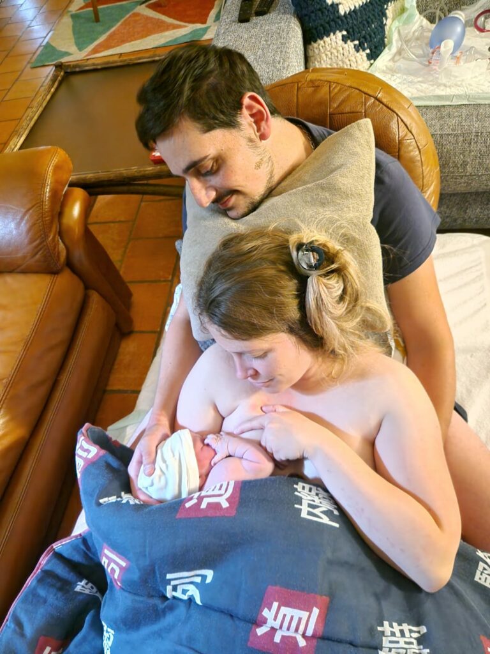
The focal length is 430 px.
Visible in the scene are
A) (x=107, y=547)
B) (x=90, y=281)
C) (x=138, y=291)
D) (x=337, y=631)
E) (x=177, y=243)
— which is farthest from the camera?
(x=138, y=291)

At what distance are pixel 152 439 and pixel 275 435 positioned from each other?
0.31 meters

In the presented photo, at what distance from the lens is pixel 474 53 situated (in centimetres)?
171

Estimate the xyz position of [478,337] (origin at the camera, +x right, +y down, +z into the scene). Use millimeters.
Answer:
(667, 30, 1244)

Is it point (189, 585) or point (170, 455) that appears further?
point (170, 455)

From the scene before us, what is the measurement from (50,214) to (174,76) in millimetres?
762

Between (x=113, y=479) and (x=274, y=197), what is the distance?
0.67 m

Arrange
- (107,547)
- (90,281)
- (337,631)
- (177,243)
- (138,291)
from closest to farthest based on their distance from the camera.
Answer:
1. (337,631)
2. (107,547)
3. (177,243)
4. (90,281)
5. (138,291)

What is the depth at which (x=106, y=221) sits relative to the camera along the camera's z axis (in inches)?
100.0

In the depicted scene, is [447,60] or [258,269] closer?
[258,269]

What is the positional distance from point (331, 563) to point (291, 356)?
34cm

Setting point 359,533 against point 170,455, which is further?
point 170,455

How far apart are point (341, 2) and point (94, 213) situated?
170 centimetres

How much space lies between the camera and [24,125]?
2.24 meters

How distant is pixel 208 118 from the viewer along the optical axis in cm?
82

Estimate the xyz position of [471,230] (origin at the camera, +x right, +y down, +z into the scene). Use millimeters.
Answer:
(1023, -437, 1967)

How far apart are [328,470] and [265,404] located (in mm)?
200

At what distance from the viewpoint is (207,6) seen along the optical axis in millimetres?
3695

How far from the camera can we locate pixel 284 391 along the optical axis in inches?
34.7

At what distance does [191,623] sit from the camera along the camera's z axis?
2.32 ft

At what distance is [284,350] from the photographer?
769 millimetres

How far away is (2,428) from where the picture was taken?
1.19 m

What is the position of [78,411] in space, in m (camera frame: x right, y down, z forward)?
(-0.57, 0.29, 1.50)
